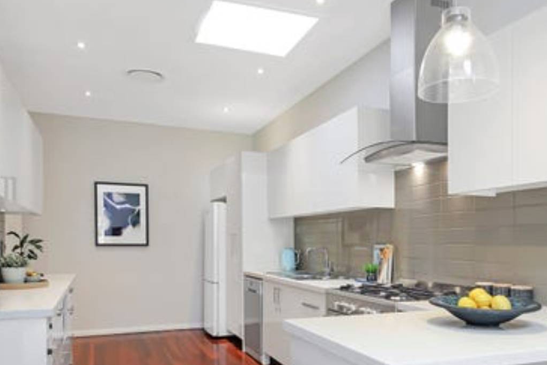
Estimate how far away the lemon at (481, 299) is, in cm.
158.7
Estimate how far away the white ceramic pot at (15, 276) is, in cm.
326.6
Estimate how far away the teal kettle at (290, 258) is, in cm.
459.8
